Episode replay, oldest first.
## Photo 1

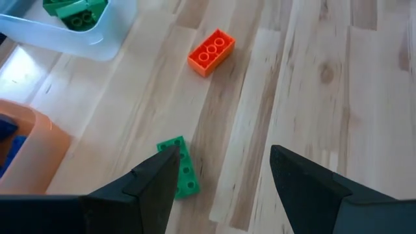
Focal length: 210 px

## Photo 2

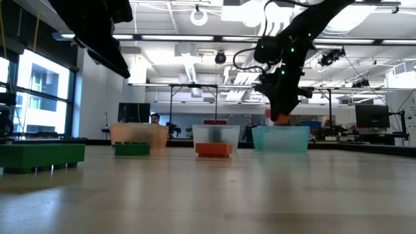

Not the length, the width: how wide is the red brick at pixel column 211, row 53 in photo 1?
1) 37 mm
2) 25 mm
1)

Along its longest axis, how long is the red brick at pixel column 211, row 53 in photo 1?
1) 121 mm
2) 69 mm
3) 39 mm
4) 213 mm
2)

